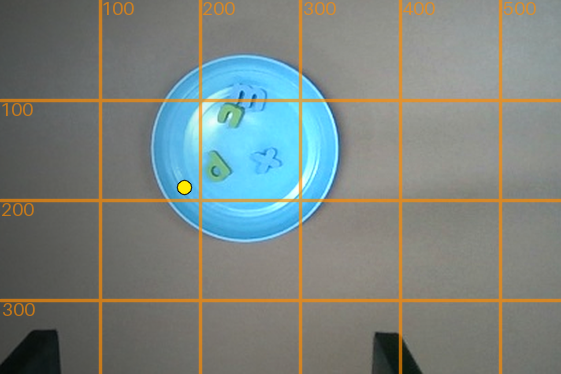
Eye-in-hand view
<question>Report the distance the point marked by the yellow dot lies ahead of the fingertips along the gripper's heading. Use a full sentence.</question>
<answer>Depth-wise, along the approach, the point marked by the yellow dot lies in front of the fingers by 42.7 cm.</answer>
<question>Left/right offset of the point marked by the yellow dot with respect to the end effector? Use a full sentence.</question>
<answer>To line the gripper up with the point marked by the yellow dot, it needs to move 6.3 cm left.</answer>
